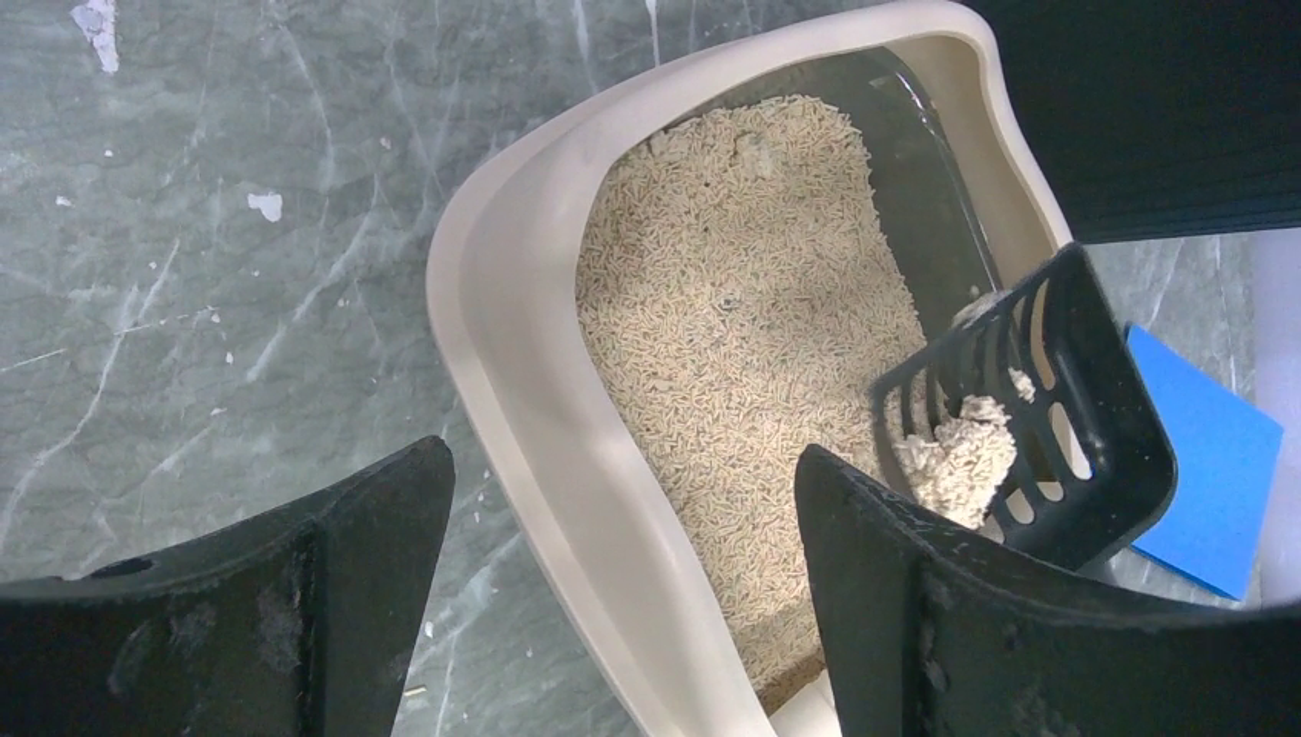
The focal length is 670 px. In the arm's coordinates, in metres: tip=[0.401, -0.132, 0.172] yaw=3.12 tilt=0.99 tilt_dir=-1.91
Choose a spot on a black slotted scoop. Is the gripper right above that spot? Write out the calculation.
Black slotted scoop: pixel (1073, 510)
Spot straight below the gripper: (495, 423)
Offset right in the image ≈ 0.202 m
Offset up in the image ≈ -0.032 m
Image right, in the arm's axes = (cos(yaw), sin(yaw)) = (cos(3.12), sin(3.12)) = (-1.000, 0.022)
Image up, in the arm's axes = (-sin(yaw), cos(yaw)) = (-0.022, -1.000)
Move = offset right × image right + offset up × image up = 0.202 × (-1.000, 0.022) + (-0.032) × (-0.022, -1.000) = (-0.201, 0.036) m
New position = tip + move = (0.401, -0.132) + (-0.201, 0.036) = (0.200, -0.096) m
Length of the move = √((-0.201)² + 0.036²) = 0.204 m
Lined up (within 0.02 m)? 0.204 ≥ 0.02, so no
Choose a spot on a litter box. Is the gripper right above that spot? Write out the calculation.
Litter box: pixel (896, 60)
Spot straight below the gripper: (495, 423)
Offset right in the image ≈ 0.170 m
Offset up in the image ≈ 0.166 m
Image right, in the arm's axes = (cos(yaw), sin(yaw)) = (cos(3.12), sin(3.12)) = (-1.000, 0.022)
Image up, in the arm's axes = (-sin(yaw), cos(yaw)) = (-0.022, -1.000)
Move = offset right × image right + offset up × image up = 0.170 × (-1.000, 0.022) + 0.166 × (-0.022, -1.000) = (-0.174, -0.162) m
New position = tip + move = (0.401, -0.132) + (-0.174, -0.162) = (0.227, -0.294) m
Length of the move = √((-0.174)² + (-0.162)²) = 0.238 m
Lined up (within 0.02 m)? 0.238 ≥ 0.02, so no
